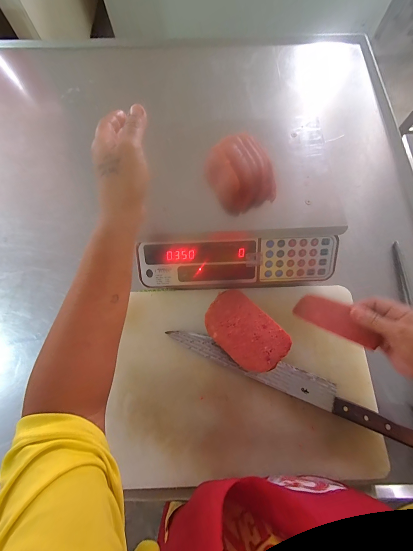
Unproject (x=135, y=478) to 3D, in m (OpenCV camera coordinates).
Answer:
(-0.102, 0.291, 0.342)

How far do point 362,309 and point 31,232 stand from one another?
2.150 ft

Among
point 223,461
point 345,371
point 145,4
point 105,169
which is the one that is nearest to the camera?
point 105,169

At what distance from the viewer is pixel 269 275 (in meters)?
0.426

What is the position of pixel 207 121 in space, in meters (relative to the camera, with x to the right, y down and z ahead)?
(0.003, -0.412, 0.638)

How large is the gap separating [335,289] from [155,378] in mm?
358

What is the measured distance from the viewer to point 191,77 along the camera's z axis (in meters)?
0.690

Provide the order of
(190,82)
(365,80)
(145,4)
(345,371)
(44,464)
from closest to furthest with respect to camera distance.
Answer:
(44,464) < (345,371) < (365,80) < (190,82) < (145,4)

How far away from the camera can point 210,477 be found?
351 millimetres

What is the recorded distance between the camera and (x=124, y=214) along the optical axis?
0.226 meters

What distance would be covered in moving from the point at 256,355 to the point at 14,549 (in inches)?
11.38

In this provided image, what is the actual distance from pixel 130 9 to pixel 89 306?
231.8cm

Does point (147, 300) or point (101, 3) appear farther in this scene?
point (101, 3)

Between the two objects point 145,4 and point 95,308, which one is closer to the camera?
point 95,308

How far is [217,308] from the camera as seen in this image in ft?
1.260

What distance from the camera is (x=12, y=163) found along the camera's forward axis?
0.598 metres

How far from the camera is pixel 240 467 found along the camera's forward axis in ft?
1.162

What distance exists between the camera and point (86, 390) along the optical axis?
21.9cm

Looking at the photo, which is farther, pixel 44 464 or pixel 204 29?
pixel 204 29

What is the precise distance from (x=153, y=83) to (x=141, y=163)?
2.148ft

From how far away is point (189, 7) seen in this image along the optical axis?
1.579 m

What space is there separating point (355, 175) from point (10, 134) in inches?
34.65

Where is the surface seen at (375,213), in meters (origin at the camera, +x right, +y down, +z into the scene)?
(0.368, -0.134, 0.518)
